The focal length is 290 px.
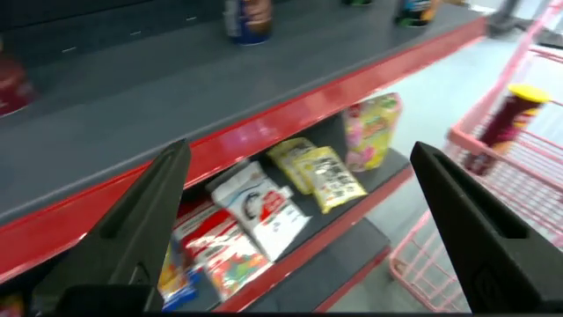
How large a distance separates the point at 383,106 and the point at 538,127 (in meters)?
1.721

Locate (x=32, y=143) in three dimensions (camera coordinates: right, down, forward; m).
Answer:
(-0.261, -0.023, 0.298)

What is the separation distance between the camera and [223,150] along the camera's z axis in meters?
0.311

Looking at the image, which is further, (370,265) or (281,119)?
(370,265)

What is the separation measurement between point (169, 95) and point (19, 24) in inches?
9.62

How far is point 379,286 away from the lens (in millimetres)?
1095

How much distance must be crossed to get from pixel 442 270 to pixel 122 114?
1.217 m

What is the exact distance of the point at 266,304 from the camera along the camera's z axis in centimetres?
94.3

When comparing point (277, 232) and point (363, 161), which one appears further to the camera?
point (363, 161)

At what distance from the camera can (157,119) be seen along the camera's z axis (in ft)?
1.044

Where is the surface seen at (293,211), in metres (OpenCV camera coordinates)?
(0.030, 0.114, 0.694)

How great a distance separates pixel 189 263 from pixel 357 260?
650 millimetres

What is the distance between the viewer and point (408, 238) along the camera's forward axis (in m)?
1.013

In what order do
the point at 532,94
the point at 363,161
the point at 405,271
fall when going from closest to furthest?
1. the point at 532,94
2. the point at 363,161
3. the point at 405,271

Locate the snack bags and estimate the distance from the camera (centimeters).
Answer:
(263,211), 67.4 centimeters

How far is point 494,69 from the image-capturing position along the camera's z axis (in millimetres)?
2404

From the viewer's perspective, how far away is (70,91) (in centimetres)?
37.0

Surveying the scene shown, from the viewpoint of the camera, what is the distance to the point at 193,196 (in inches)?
29.36
